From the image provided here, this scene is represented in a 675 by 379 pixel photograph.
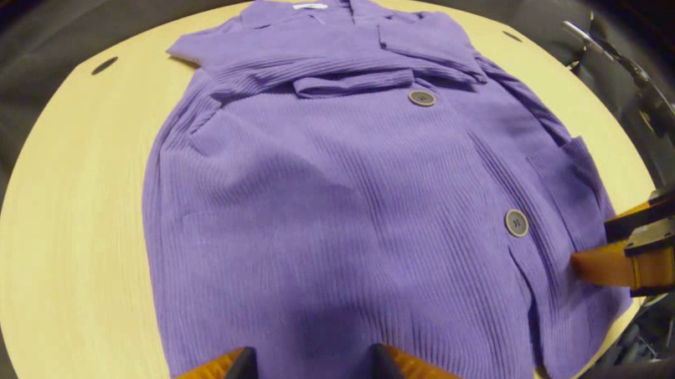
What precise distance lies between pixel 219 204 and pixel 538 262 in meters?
0.227

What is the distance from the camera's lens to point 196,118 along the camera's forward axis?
18.6 centimetres

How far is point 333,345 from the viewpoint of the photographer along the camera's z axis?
12.1 centimetres

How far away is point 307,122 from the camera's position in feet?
0.637

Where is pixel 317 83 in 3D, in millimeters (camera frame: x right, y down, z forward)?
(-14, -99, 202)

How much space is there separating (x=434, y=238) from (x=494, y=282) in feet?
0.169

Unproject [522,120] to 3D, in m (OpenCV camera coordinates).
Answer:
(0.195, -0.095, 0.225)

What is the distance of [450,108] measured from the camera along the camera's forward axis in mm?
210

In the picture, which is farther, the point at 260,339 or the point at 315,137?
the point at 315,137

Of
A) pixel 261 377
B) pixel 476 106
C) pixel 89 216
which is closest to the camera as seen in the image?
pixel 261 377

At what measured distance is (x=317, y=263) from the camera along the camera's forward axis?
0.461ft

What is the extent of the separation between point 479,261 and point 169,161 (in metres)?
0.223

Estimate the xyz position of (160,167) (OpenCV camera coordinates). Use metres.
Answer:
(-0.127, -0.024, 0.165)

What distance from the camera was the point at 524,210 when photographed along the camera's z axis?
16.9 cm

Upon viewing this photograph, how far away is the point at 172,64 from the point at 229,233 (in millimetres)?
289

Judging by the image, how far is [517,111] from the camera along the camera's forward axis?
0.231m

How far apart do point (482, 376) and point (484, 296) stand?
59 millimetres

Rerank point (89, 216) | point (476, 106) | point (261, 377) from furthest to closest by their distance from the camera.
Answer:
point (476, 106)
point (89, 216)
point (261, 377)

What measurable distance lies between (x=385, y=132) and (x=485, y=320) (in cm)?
15.9

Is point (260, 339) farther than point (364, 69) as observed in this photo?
No

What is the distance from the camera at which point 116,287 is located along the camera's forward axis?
0.423 ft

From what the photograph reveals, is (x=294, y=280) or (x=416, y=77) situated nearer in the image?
(x=294, y=280)

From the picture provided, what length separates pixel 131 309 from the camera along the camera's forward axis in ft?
0.401
